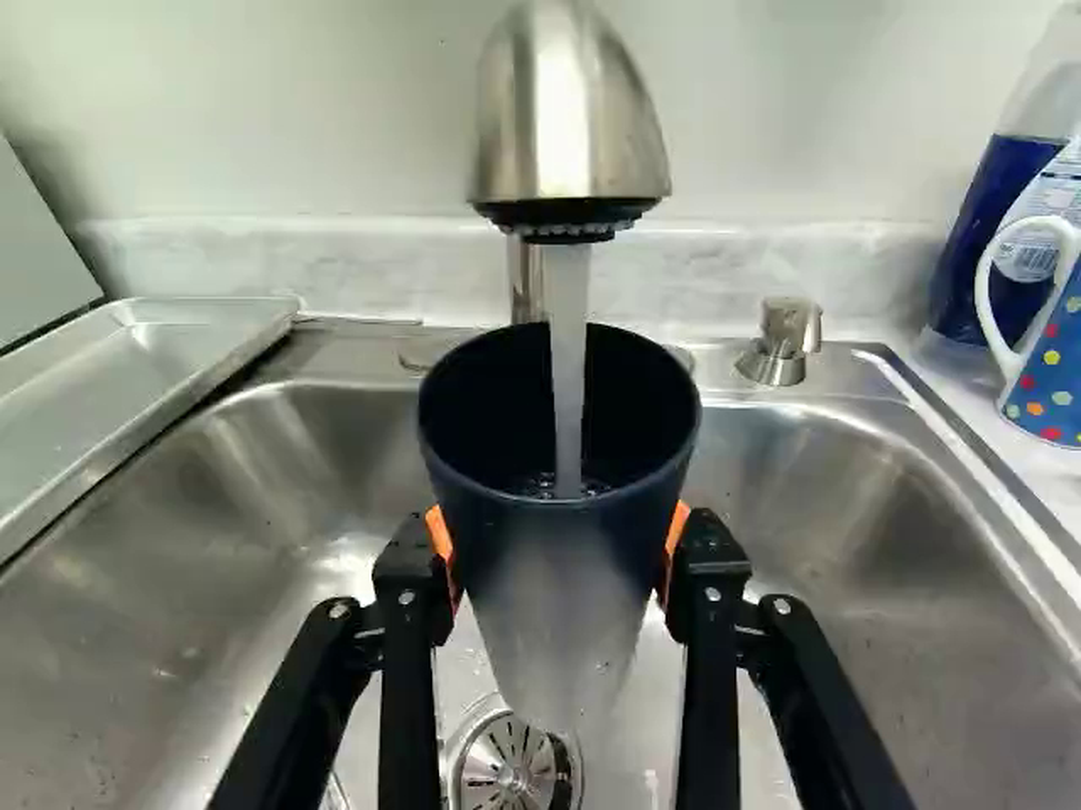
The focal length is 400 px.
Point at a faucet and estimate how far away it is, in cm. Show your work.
Pixel: (774, 358)
Opposite edges: (766, 384), (802, 299)
Apparent span = sqrt((802 - 766)**2 + (384 - 299)**2) = 92 px
Real span ~ 6.8 cm
Distance from the camera = focal length * real span / apparent span = 400 * 6.8 / 92 = 29.6 cm
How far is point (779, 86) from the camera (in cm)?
30.9
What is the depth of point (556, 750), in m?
0.319
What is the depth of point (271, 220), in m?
0.401
